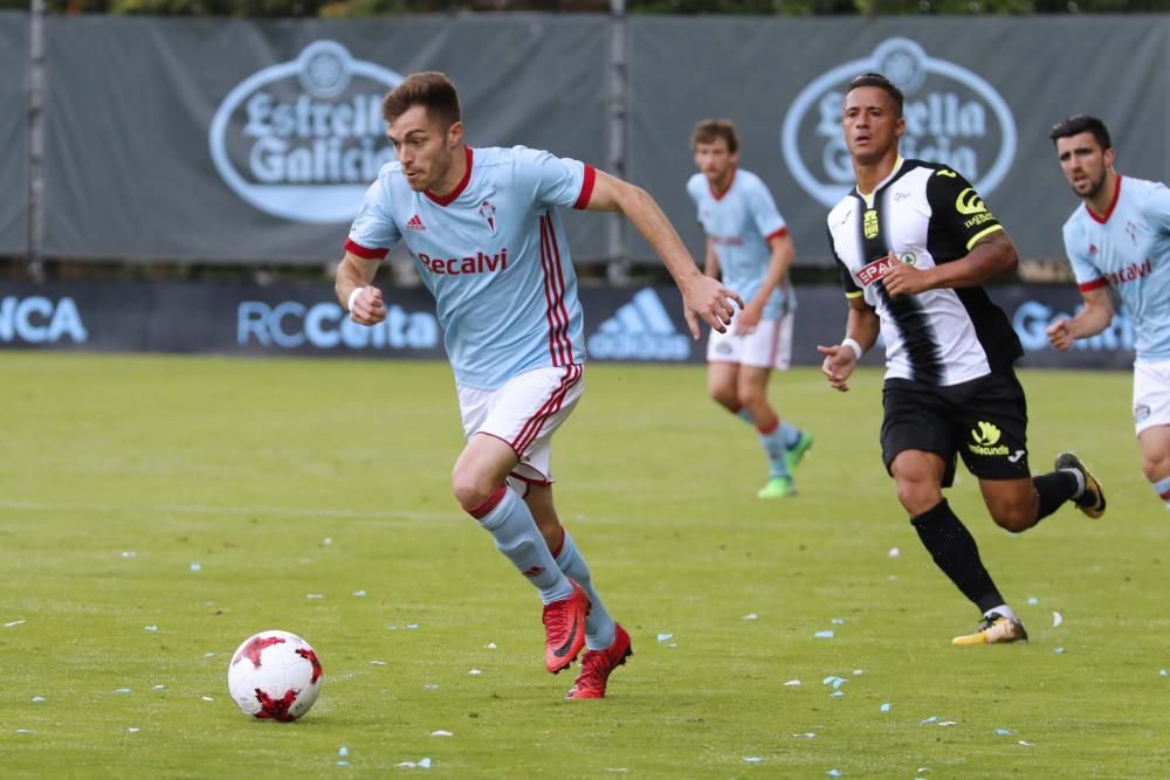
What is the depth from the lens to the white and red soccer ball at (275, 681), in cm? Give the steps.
Edge pixels: (226, 675), (323, 675)
Actual size across the line of sight ≈ 29.8 cm
Apparent size = 323 - 226 = 97 px
Focal length ≈ 4210 px
Depth = focal length · actual size / apparent size = 4210 · 29.8 / 97 = 1293.4 cm
